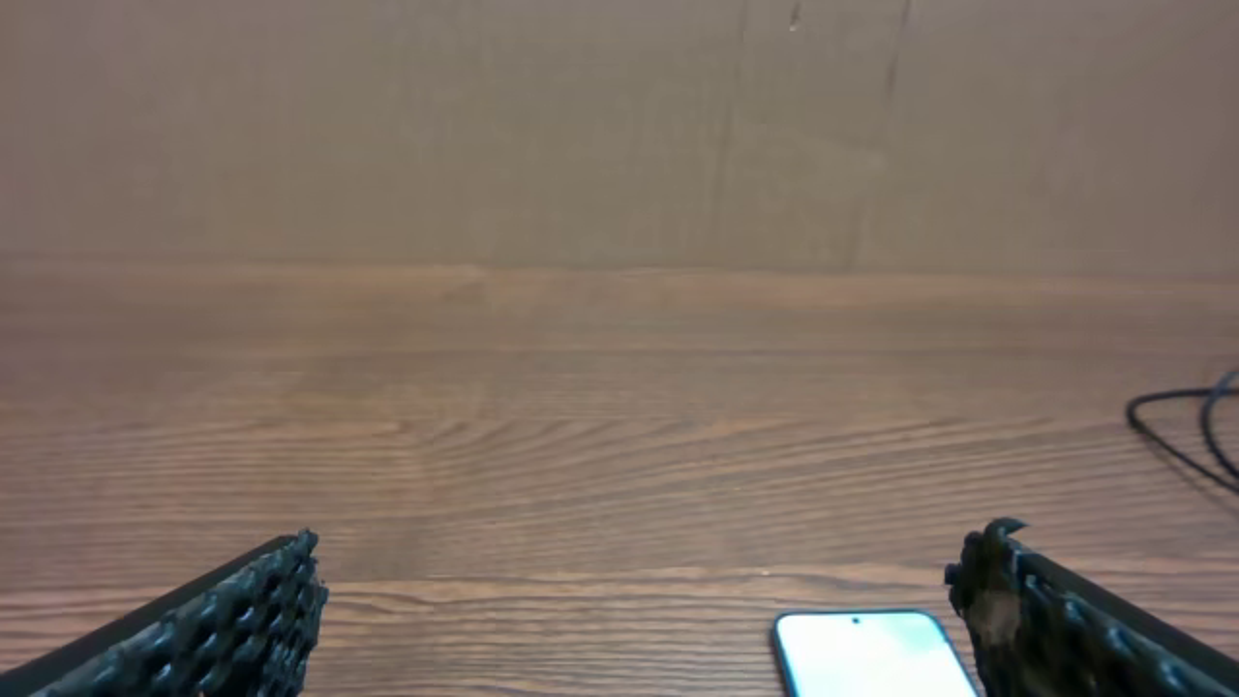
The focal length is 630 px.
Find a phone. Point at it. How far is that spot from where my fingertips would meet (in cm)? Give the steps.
Where the fingertips would meet: pixel (614, 571), depth ~ 9.5 cm
Phone: pixel (879, 651), depth ~ 26.4 cm
Forward = object depth - fingertip depth = 26.4 - 9.5 = 16.9 cm
Right of the fingertips ~ 11.0 cm
Down from the fingertips ~ 9.4 cm
Distance = sqrt(forward**2 + right**2 + down**2) = sqrt(16.9**2 + 11.0**2 + 9.4**2) = 22.2 cm
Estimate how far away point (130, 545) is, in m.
0.299
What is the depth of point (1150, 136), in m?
0.611
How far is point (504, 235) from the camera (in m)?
0.603
